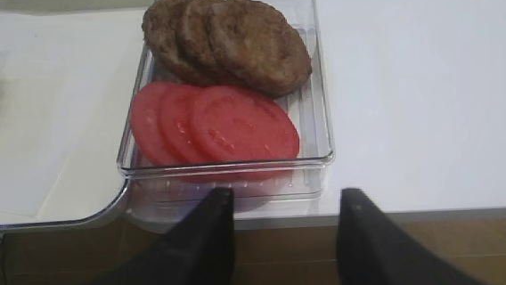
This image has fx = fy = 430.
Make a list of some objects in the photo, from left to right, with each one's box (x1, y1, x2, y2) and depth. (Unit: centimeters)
1. red tomato slice: [130, 82, 184, 166], 27.8 cm
2. red tomato slice: [159, 86, 212, 164], 29.6 cm
3. red tomato slice: [189, 86, 299, 161], 30.1 cm

